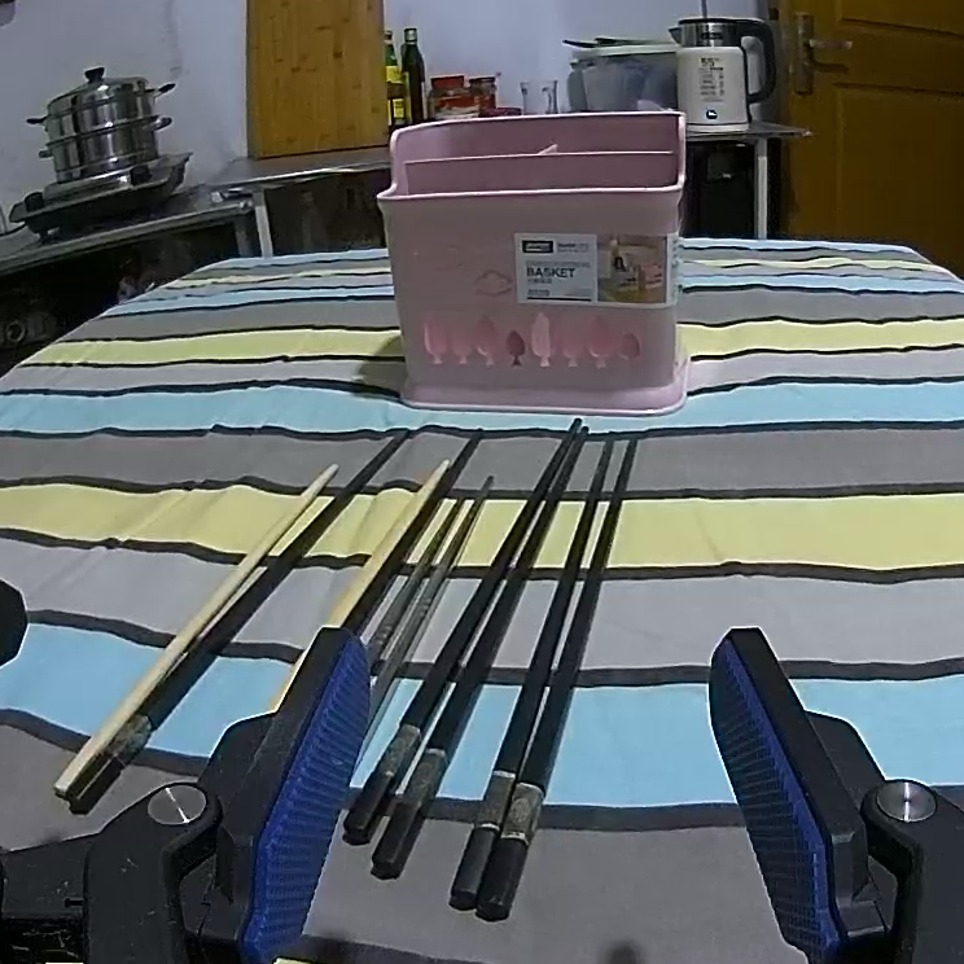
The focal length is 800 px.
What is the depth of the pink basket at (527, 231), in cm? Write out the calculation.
Real span ≈ 13.8 cm
Opposite edges: (391, 265), (675, 262)
Apparent span = √((675 - 391)² + (265 - 262)²) = 284 px
Distance from the camera = focal length · real span / apparent span = 800 · 13.8 / 284 = 38.9 cm
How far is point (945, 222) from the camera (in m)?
1.82
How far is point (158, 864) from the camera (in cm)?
6.4
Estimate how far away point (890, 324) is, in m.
0.47
